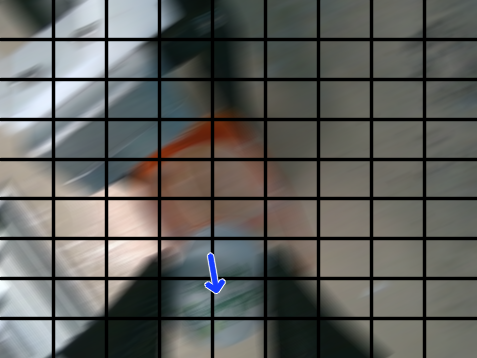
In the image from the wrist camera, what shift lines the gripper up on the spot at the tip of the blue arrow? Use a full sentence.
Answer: Lining up the fingers on the spot at the tip of the blue arrow means moving them 0.001 m to the left and 0.004 m down.
